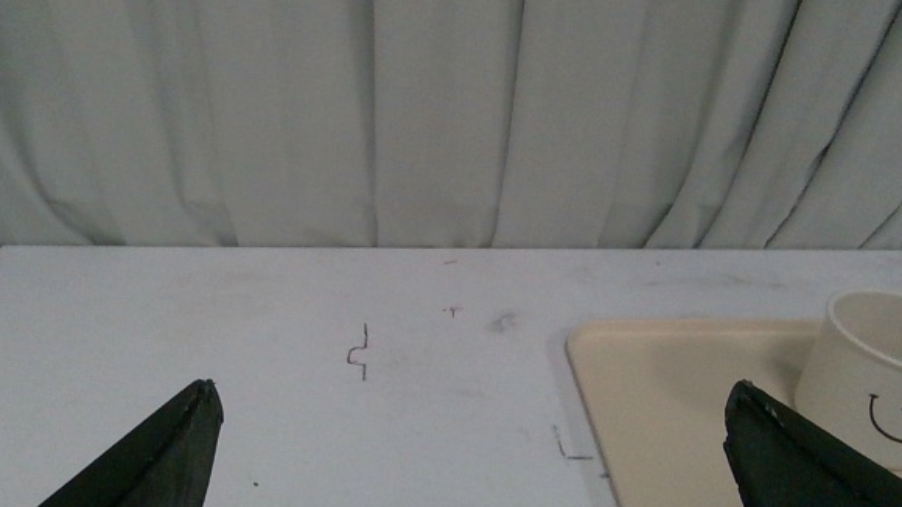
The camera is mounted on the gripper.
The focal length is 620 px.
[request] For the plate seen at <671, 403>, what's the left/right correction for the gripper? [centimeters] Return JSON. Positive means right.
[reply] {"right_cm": 18.8}
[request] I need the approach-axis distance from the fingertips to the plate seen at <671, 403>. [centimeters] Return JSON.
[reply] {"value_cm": 26.1}
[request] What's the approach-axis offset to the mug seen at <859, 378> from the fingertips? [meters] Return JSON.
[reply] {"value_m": 0.199}
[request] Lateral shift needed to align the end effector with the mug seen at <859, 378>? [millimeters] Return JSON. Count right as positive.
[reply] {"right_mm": 259}
